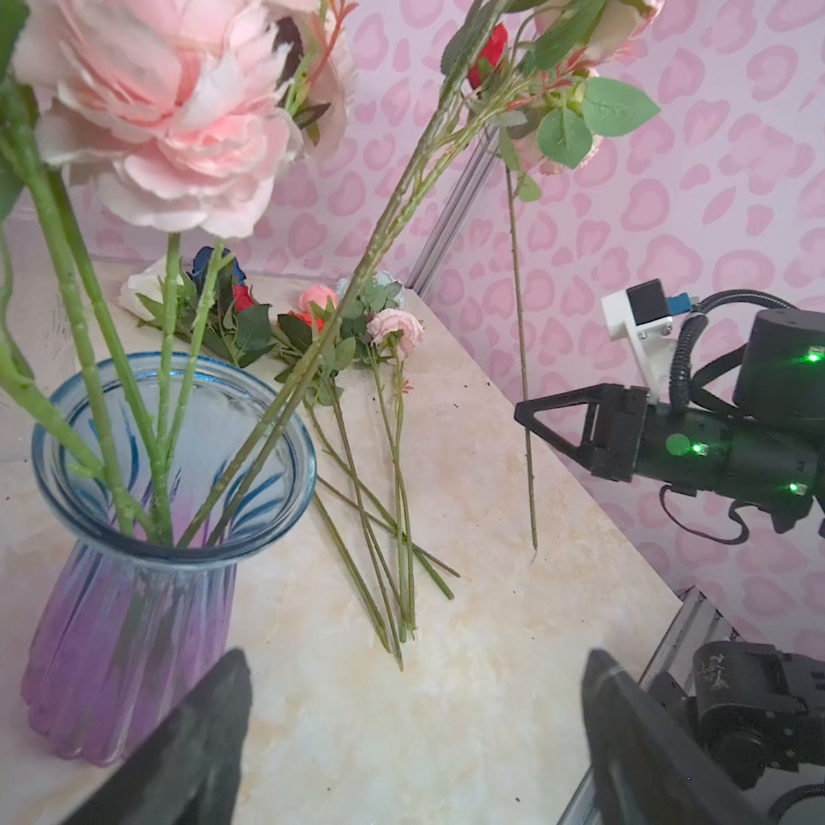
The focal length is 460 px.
Prompt: If the vase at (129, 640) were pushed sideways toward the image's middle, would it go left or right?
Response: Right

Prompt: If a tool sits on the left side of the vase in the camera's view and pushes it sideways, will the vase move away from the gripper?
Response: No

